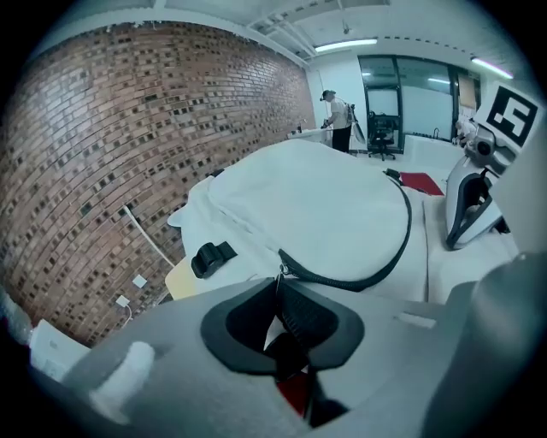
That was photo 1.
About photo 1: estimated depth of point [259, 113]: 1.424 m
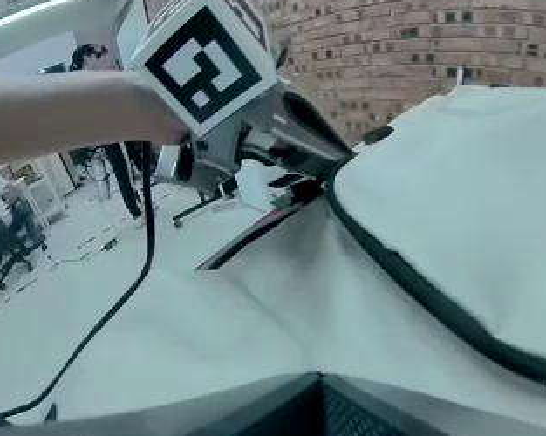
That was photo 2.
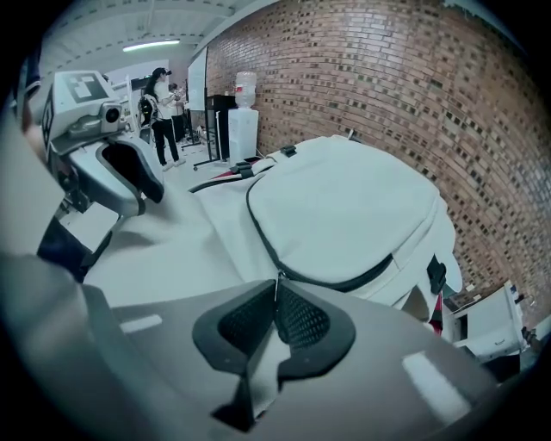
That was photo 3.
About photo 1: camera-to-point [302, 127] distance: 2.438 m
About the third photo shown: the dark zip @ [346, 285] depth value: 0.118 m
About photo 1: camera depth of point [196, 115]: 0.839 m
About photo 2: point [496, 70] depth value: 0.775 m
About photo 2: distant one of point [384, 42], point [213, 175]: point [384, 42]
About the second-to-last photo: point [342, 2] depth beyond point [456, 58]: 0.264 m
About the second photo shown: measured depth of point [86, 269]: 1.796 m
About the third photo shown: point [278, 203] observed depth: 0.181 m
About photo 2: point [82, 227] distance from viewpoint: 2.467 m
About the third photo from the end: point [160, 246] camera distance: 0.809 m
